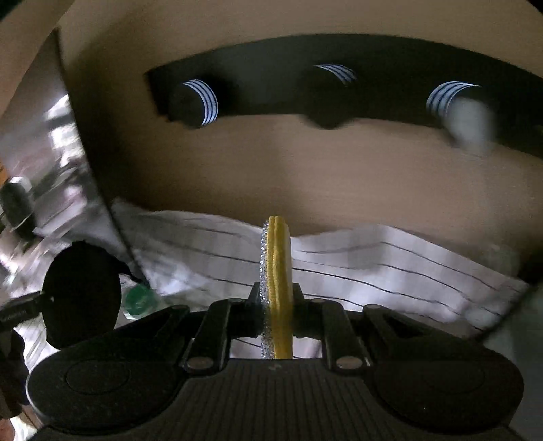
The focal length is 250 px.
### Estimate depth: pixel column 221, row 239. Use m. Answer in a sentence.
Seen from the camera, pixel column 221, row 239 lies at a depth of 0.394 meters.

### Between pixel column 458, row 261 and the green-lidded jar at column 137, row 300, which is at greater depth? Answer in a sentence.
Of pixel column 458, row 261 and the green-lidded jar at column 137, row 300, the one sitting further away is the green-lidded jar at column 137, row 300.

### What distance separates the cloth at column 373, row 261 from the green-lidded jar at column 137, row 300, in m? Reply in plain English.
Straight-line distance, the cloth at column 373, row 261 to the green-lidded jar at column 137, row 300: 0.357 meters.

### How much distance separates the camera from the cloth at column 373, row 261, in m? Answer in a sentence.
The depth of the cloth at column 373, row 261 is 0.315 meters.

### How much distance separates the camera from pixel column 230, row 281, in m? Answer in a sentence.
The depth of pixel column 230, row 281 is 0.394 meters.

